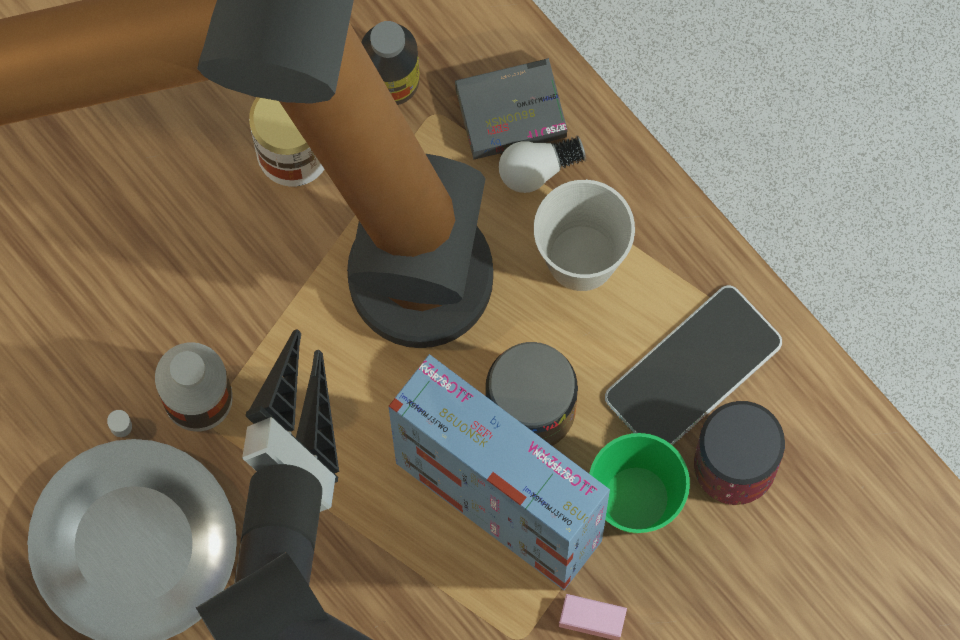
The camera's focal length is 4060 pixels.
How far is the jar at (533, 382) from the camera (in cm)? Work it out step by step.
Actual size ≈ 8.3 cm
Edge pixels: (498, 356), (574, 413)
Size in the image = √((574 - 498)² + (413 - 356)²) = 95 px
Depth = focal length × actual size / size in the image = 4060 × 8.3 / 95 = 354.7 cm
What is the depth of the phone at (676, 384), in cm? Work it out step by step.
Actual size ≈ 15.6 cm
Edge pixels: (628, 427), (757, 312)
Size in the image = √((757 - 628)² + (427 - 312)²) = 173 px
Depth = focal length × actual size / size in the image = 4060 × 15.6 / 173 = 366.1 cm
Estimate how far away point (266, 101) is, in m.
3.560
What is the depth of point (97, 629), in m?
3.567
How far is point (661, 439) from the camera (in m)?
3.533
